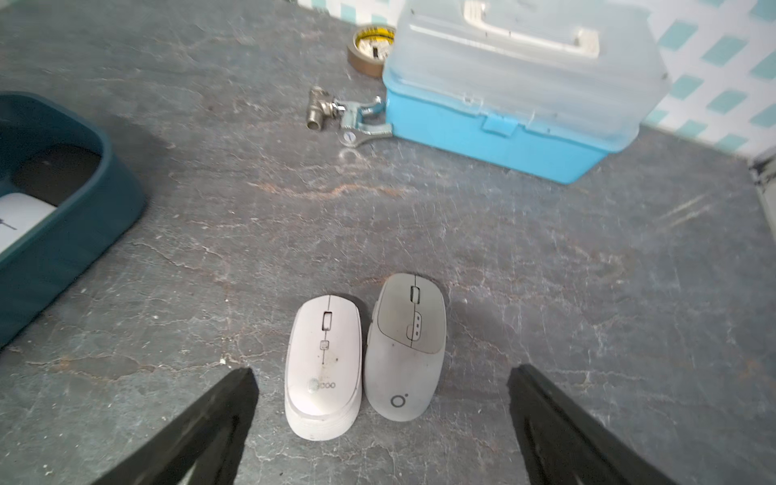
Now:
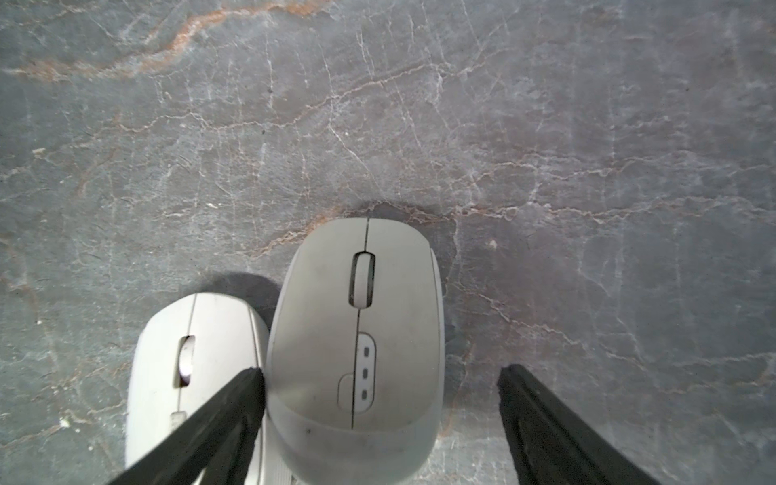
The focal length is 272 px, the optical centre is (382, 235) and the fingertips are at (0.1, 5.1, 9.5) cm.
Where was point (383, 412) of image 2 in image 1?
[423, 343]
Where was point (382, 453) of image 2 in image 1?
[421, 363]
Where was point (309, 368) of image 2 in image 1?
[394, 319]
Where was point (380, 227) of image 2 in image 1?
[420, 279]
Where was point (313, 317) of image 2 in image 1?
[396, 302]
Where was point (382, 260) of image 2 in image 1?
[422, 290]
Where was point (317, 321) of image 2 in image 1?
[398, 304]
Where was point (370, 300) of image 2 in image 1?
[419, 302]
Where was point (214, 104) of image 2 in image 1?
[346, 218]
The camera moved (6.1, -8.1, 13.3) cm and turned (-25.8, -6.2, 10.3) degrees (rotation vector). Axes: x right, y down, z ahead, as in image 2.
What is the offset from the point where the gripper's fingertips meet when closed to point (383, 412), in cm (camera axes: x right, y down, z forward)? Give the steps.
Same point in image 1: (423, 343)
Lens distortion: small
With the camera's turn undone = (423, 343) rotated by (25.8, 6.2, -10.3) degrees = (458, 206)
Shift in y = 206 − 412 = -206 px
Pixels from centre = 206 − 235 = -29 px
Depth = (focal length × move down − pixels from centre × move ahead) / shift = (272 × (-8.1) − (-29) × 13.3) / (-206) = (-2203.2 − (-385.7)) / (-206) = -1817.5 / (-206) = 8.8 cm
Right of the camera ≈ 0.0 cm
Down from the camera ≈ 5.4 cm
Offset = (right, down, depth) − fingertips = (0.0, 5.4, 8.8) − (0.1, 5.1, 9.5) = (-0.1, 0.3, -0.7) cm
Is that point where the fingertips would close? yes
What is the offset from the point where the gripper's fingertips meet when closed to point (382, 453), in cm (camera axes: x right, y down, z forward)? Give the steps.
Same point in image 1: (421, 363)
Lens distortion: small
With the camera's turn undone = (421, 363) rotated by (25.8, 6.2, -10.3) degrees = (457, 223)
Shift in y = 223 − 453 = -230 px
Pixels from centre = 223 − 235 = -12 px
Depth = (focal length × move down − pixels from centre × move ahead) / shift = (272 × (-8.1) − (-12) × 13.3) / (-230) = (-2203.2 − (-159.6)) / (-230) = -2043.6 / (-230) = 8.9 cm
Right of the camera ≈ 0.0 cm
Down from the camera ≈ 6.7 cm
Offset = (right, down, depth) − fingertips = (0.0, 6.7, 8.9) − (0.1, 5.1, 9.5) = (-0.1, 1.6, -0.6) cm
Is that point where the fingertips would close? maybe
